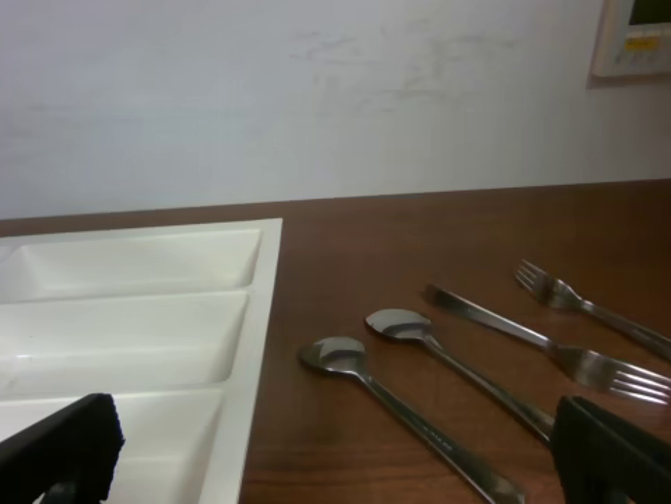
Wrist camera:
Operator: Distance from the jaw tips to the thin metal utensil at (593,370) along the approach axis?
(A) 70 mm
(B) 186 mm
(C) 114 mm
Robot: B
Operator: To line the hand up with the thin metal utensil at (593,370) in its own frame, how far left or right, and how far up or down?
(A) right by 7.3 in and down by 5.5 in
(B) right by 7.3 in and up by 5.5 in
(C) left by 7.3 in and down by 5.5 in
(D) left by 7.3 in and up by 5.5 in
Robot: A
